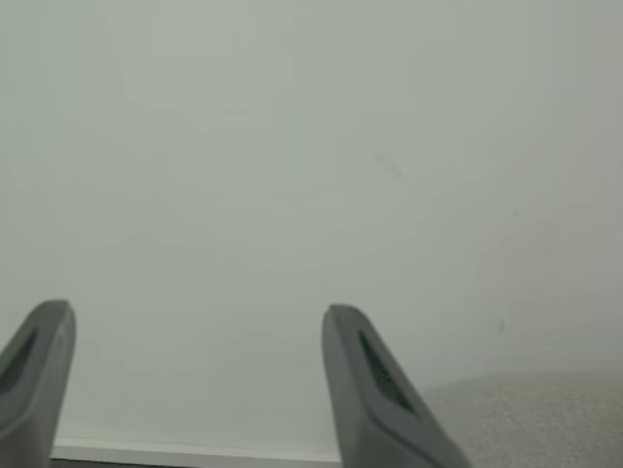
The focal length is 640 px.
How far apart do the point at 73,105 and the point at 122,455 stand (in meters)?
0.44

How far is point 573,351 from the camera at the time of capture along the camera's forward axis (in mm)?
727

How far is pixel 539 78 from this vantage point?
2.063 feet

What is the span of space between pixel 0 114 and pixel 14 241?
143 millimetres

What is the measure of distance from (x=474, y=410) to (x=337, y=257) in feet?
0.91

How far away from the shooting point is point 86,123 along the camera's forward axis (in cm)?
63.4

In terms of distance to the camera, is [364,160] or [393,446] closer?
[393,446]

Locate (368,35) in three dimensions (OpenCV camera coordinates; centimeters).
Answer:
(4.9, -18.2, 61.3)

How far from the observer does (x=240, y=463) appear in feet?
2.52

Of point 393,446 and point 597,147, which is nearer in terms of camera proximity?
point 393,446

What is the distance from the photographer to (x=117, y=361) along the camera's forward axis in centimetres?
73.0

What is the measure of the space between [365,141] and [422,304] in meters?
0.19

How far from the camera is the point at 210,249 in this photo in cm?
68.2

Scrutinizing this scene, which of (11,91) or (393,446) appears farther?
(11,91)

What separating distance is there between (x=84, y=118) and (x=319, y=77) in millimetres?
240

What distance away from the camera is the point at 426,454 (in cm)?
7.7

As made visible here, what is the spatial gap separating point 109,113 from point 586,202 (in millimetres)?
482

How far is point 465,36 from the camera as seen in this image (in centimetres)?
61.5

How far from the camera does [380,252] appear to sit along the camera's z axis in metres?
0.69

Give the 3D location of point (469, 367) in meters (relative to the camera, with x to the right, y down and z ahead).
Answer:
(0.172, 0.149, 0.729)

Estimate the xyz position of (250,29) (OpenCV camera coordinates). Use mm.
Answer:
(-60, -193, 609)
